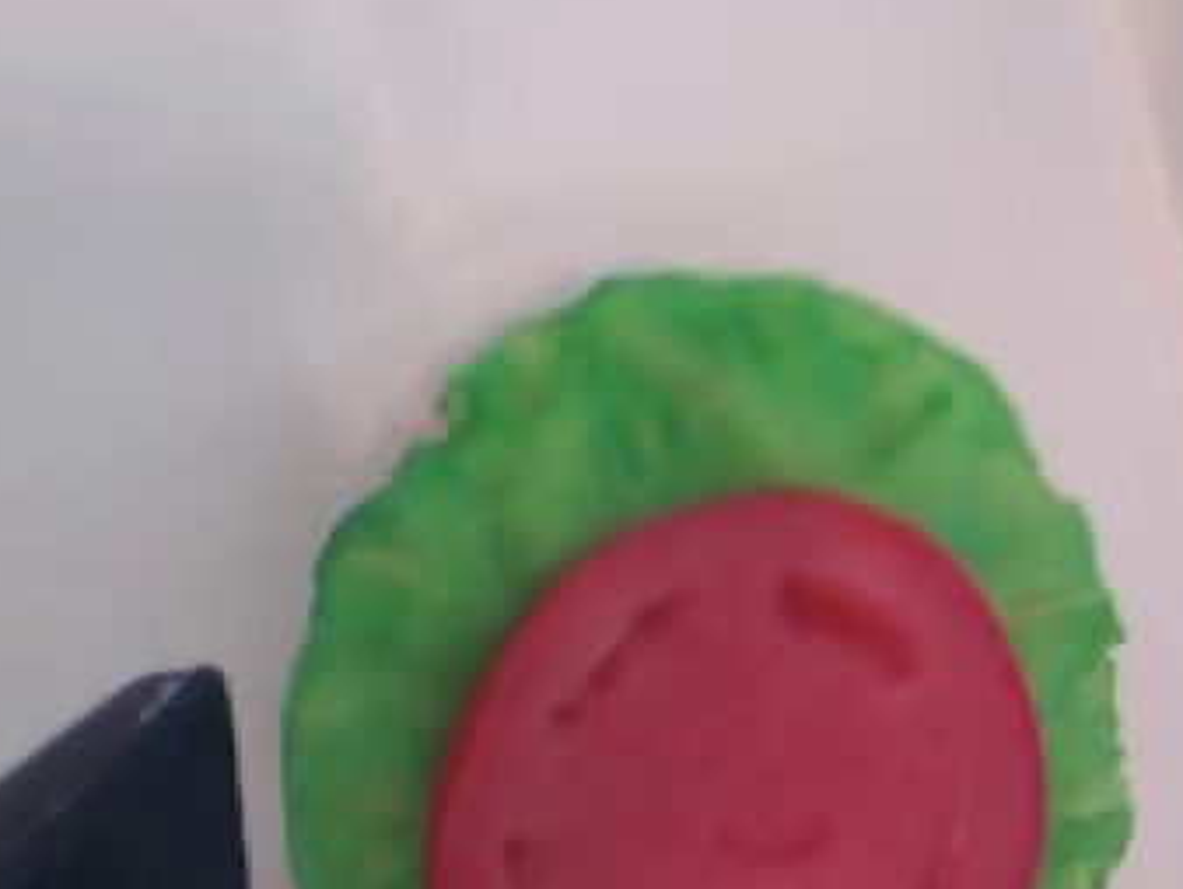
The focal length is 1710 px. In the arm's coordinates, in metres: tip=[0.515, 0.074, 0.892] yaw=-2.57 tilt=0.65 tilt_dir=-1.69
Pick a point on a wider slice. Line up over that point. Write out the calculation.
Wider slice: at (740, 806)
Going straight down, the gripper lands at: (400, 661)
Error right in the picture: about 0.036 m
Error up in the picture: about -0.017 m
Picture right, in the arm's axes = (cos(yaw), sin(yaw)) = (cos(-2.57), sin(-2.57)) = (-0.841, -0.541)
Picture up, in the arm's axes = (-sin(yaw), cos(yaw)) = (0.541, -0.841)
Move = error right * picture right + error up * picture up = 0.036 * (-0.841, -0.541) + (-0.017) * (0.541, -0.841) = (-0.039, -0.005) m
Target = tip + move = (0.515, 0.074) + (-0.039, -0.005) = (0.476, 0.069) m
Distance to move = sqrt((-0.039)^2 + (-0.005)^2) = 0.039 m
Lined up already (within 0.02 m)? 0.039 >= 0.02, so no
